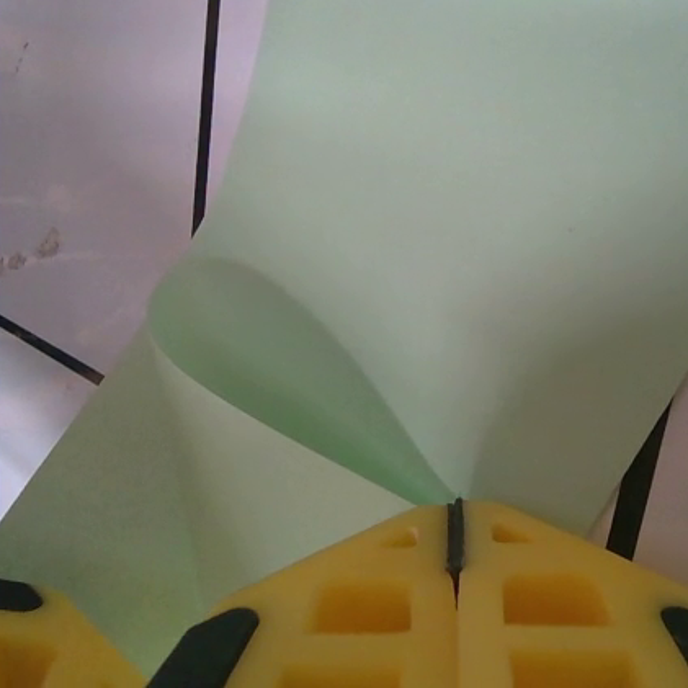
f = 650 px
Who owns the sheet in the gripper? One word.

Unknown

What's the distance between the gripper's fingertips and the paper at (574, 149), in cm? A rough figure will do.

6 cm

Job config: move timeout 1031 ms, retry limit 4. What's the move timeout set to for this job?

1031 ms

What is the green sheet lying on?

It's lying on a pale surface crossed by dark lines.

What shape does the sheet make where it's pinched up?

It makes a teardrop-shaped loop that narrows to a point at the gripper.

